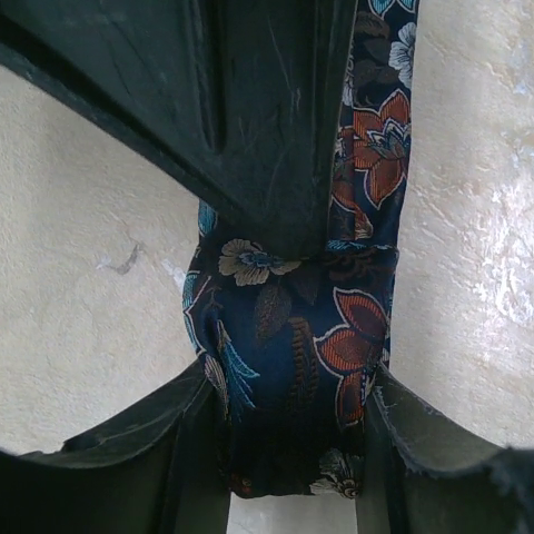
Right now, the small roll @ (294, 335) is 3.9 centimeters from the gripper tips.
